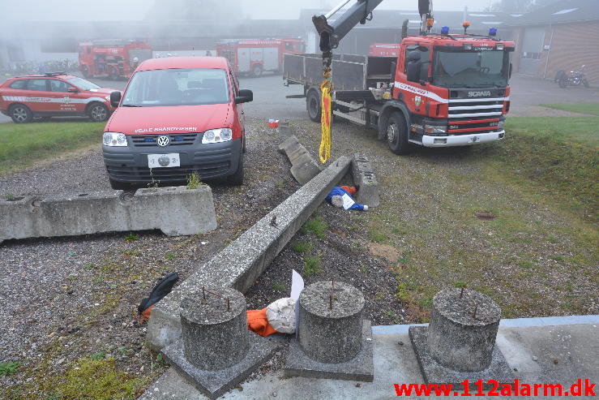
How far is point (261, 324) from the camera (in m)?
3.77
